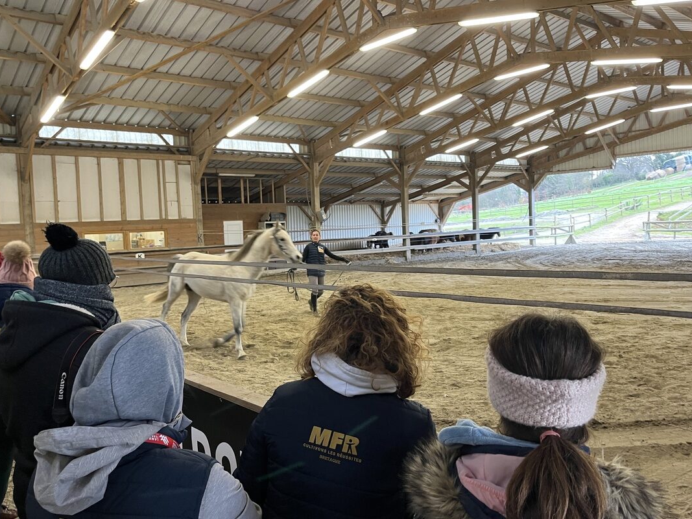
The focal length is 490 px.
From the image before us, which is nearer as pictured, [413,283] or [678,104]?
[413,283]

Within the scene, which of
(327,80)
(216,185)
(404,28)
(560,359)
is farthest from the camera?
(216,185)

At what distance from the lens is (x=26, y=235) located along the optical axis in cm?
1164

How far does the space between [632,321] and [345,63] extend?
8785 mm

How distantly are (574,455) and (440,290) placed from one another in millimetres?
8694

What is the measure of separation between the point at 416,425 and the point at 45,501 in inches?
32.8

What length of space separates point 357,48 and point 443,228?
20.4 metres

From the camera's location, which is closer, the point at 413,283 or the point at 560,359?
the point at 560,359

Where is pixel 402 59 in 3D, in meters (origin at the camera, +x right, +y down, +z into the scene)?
(1.43, -5.08, 12.41)

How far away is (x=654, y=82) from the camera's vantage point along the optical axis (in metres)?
11.2

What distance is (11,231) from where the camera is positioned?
37.8 feet

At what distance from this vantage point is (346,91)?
13.5m

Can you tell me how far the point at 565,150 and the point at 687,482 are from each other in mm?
23231

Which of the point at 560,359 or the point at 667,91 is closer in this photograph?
the point at 560,359

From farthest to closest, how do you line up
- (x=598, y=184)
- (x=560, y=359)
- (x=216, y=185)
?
1. (x=598, y=184)
2. (x=216, y=185)
3. (x=560, y=359)

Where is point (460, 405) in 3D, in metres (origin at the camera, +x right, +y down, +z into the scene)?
(0.78, 1.00, 3.36)

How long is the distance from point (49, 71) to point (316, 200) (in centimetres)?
857

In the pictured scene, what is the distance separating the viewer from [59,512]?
3.20ft

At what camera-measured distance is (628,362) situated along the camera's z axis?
4.24m

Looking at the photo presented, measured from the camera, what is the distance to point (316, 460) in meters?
1.22

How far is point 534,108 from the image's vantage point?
49.9 feet

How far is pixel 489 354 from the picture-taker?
102 centimetres

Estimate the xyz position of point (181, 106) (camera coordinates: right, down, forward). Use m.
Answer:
(-4.21, -3.91, 12.33)
